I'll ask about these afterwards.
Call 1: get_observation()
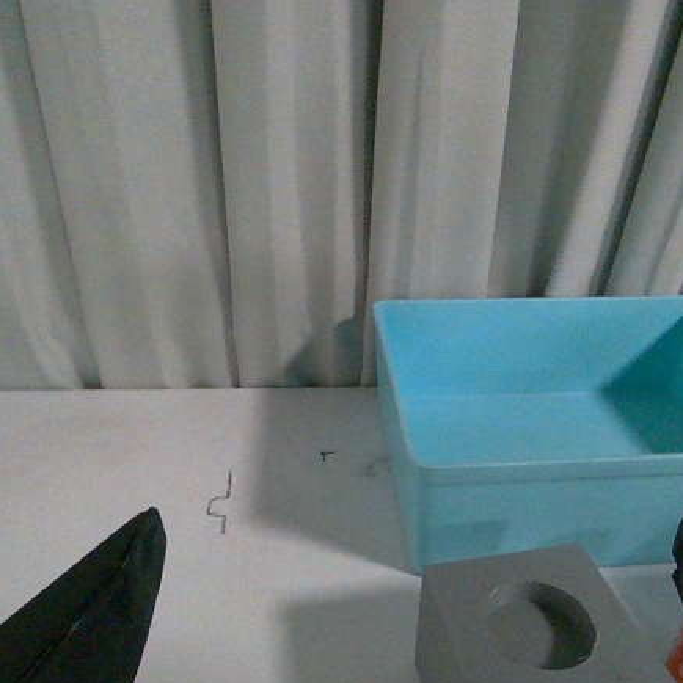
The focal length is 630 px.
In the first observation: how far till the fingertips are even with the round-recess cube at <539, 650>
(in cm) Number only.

11.6

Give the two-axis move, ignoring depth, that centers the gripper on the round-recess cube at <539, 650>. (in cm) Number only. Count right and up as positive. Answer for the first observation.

(+8.1, -18.7)

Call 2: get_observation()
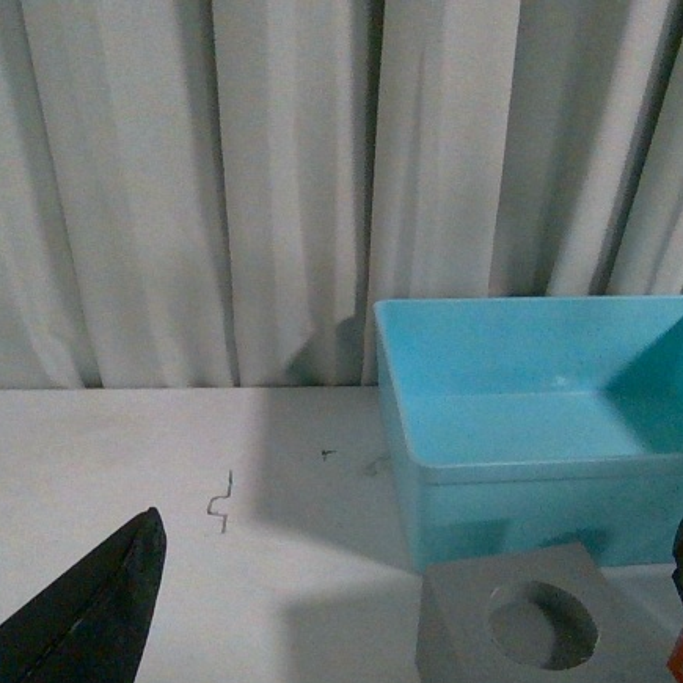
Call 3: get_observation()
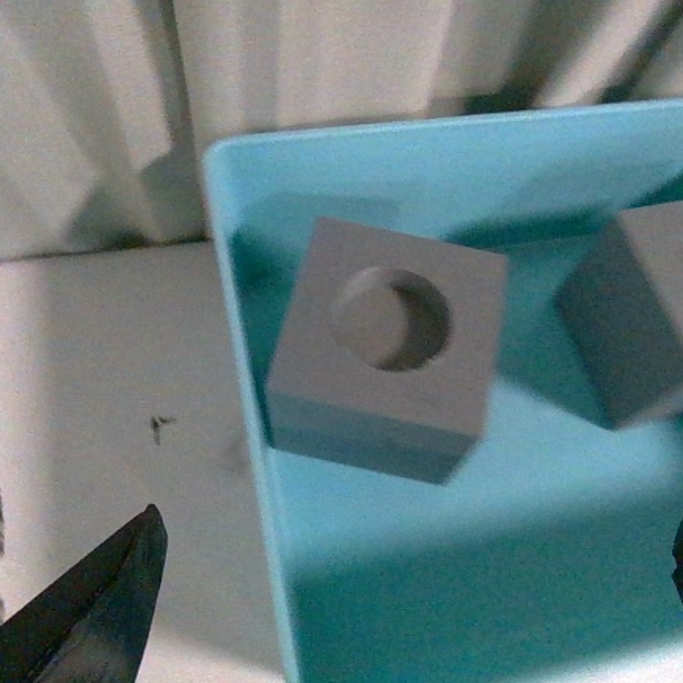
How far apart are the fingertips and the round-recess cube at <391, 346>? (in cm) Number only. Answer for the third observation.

16.7

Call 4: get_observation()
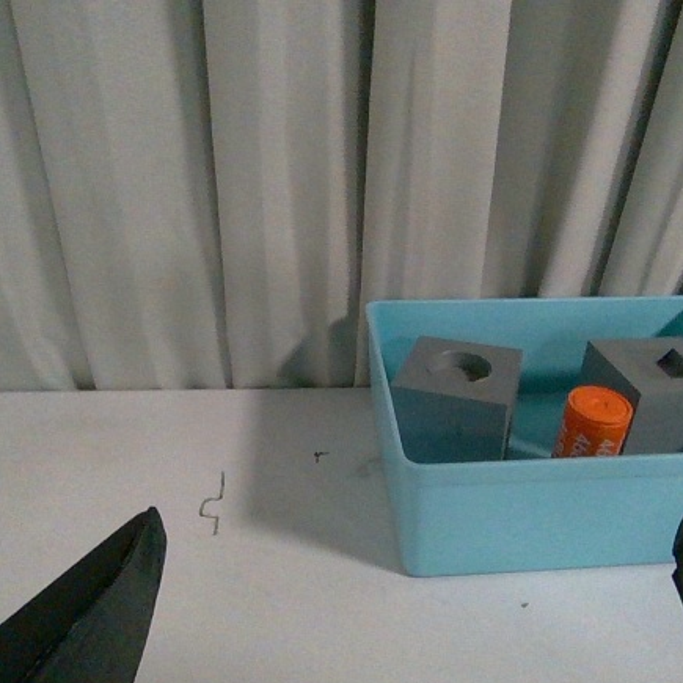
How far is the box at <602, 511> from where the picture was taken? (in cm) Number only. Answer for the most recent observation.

39.2

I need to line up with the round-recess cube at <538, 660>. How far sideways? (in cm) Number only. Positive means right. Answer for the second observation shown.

+7.9

